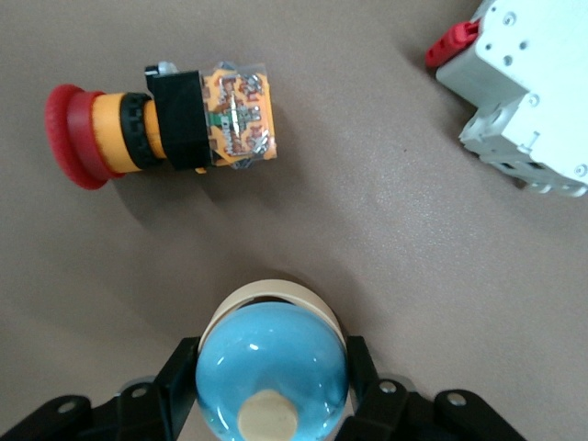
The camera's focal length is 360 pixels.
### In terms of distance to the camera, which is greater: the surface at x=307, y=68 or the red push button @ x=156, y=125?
The surface at x=307, y=68

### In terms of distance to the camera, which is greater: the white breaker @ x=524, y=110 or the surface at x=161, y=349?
The surface at x=161, y=349

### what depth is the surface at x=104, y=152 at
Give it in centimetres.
12.4 centimetres

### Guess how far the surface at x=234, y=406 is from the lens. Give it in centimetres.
11.9 centimetres

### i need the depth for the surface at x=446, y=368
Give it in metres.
0.166 metres

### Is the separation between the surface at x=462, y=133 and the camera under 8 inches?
Yes

